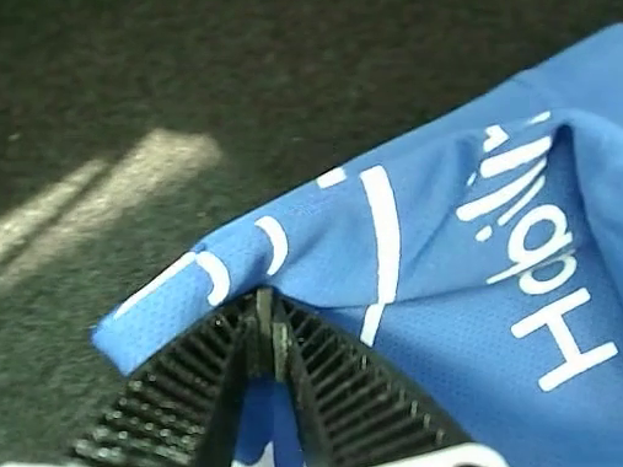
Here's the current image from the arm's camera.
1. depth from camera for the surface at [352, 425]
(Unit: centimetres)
9.0 centimetres
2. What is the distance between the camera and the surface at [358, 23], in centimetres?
11.4 centimetres
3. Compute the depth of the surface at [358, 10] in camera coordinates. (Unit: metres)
0.114 metres
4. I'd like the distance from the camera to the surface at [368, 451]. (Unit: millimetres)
86 millimetres
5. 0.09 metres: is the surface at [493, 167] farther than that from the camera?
yes
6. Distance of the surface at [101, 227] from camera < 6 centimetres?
no
